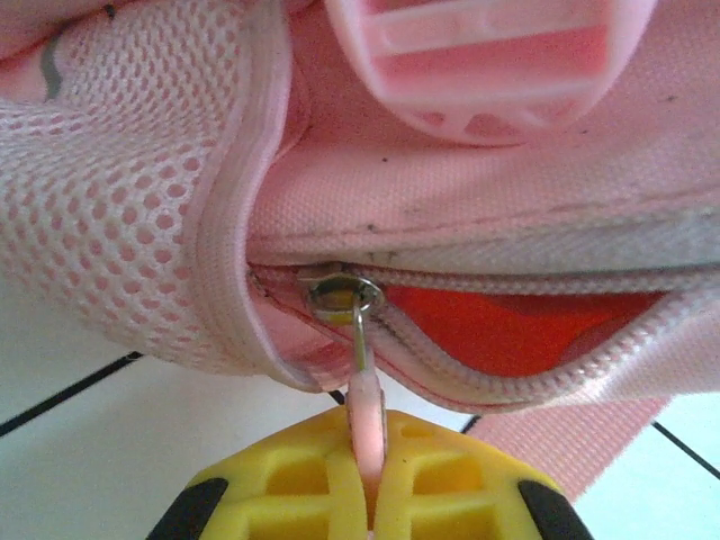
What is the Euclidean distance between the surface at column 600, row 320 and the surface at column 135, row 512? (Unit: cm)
12.9 centimeters
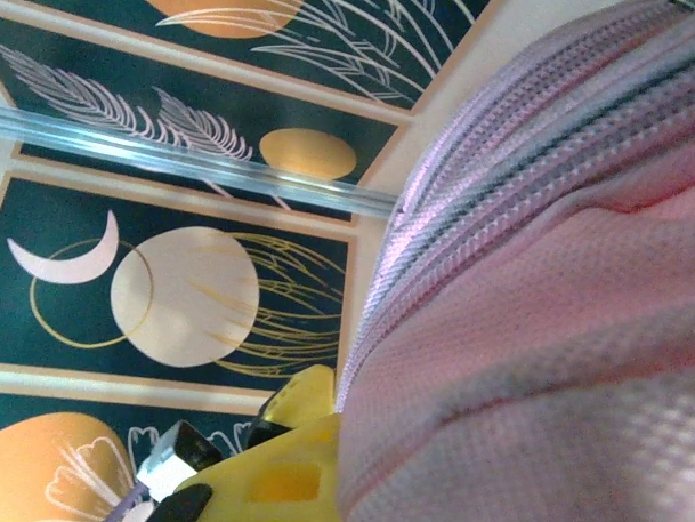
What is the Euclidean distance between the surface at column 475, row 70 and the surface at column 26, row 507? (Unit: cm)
88.4 centimeters
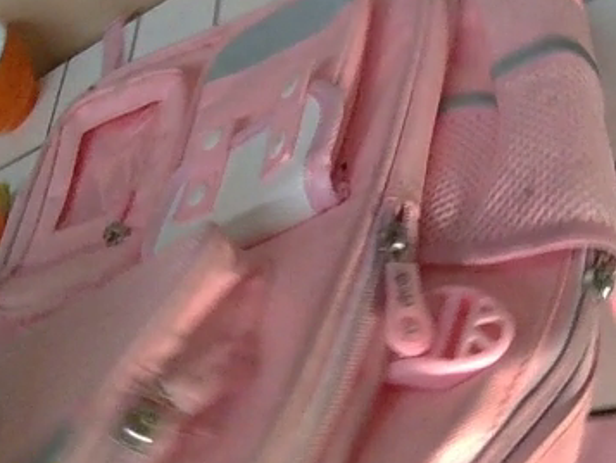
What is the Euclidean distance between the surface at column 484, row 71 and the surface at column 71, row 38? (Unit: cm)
53.7 centimeters
